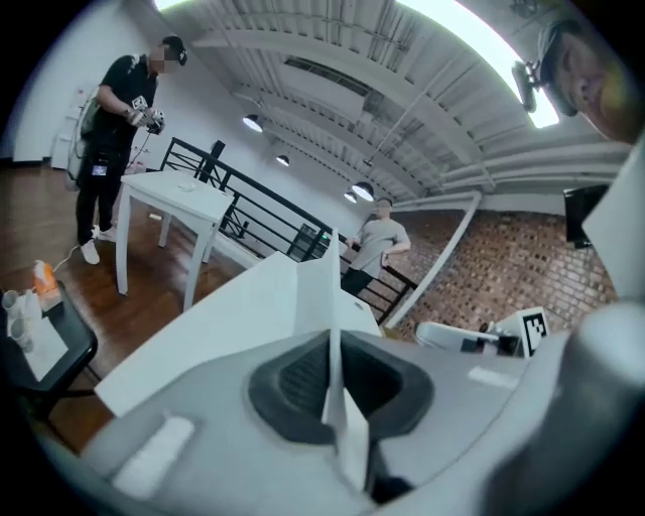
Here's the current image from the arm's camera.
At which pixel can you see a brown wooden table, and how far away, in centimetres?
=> I don't see any brown wooden table in this image.
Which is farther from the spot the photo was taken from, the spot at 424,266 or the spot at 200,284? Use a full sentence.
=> Of the spot at 424,266 and the spot at 200,284, the one farther from the camera is the spot at 424,266.
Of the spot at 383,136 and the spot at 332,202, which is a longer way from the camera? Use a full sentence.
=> Between the spot at 332,202 and the spot at 383,136, the one that lies farther from the camera is the spot at 332,202.
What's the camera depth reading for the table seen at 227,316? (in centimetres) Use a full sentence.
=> The table seen at 227,316 appears at a camera distance of 28 cm.
